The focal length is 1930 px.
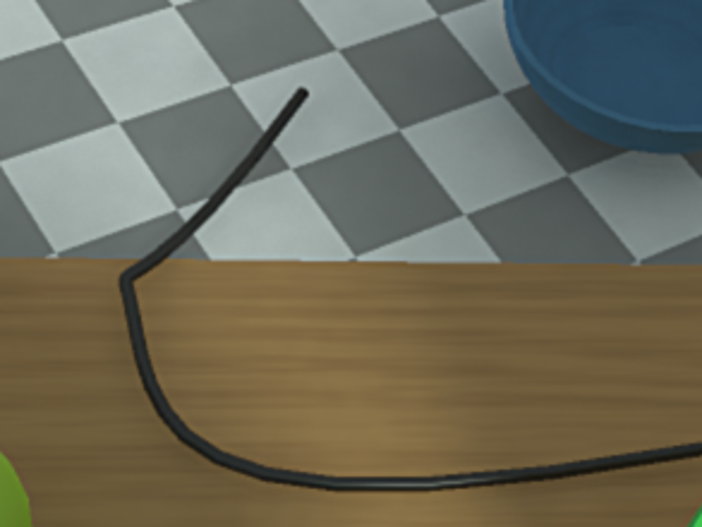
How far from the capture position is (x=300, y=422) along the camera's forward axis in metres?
0.581

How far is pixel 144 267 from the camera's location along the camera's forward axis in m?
0.609

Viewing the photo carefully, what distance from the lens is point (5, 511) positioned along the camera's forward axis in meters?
0.496

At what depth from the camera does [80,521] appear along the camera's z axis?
0.553 metres
